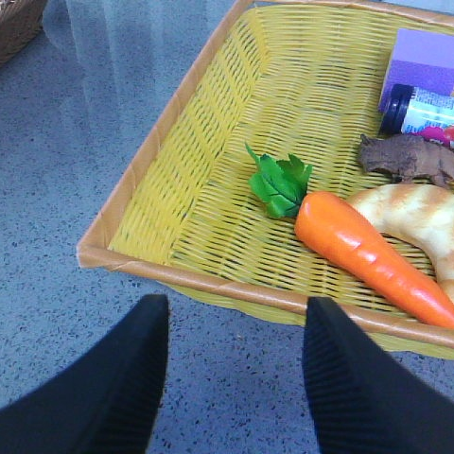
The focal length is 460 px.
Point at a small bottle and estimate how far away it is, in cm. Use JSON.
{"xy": [449, 120], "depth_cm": 39.8}
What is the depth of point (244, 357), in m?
0.291
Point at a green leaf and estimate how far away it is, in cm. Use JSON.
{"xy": [279, 183], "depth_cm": 34.5}
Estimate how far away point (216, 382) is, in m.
0.281
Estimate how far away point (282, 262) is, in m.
0.328
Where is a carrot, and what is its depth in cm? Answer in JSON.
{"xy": [331, 227], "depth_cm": 31.3}
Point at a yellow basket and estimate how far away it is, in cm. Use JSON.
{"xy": [285, 79], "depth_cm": 48.2}
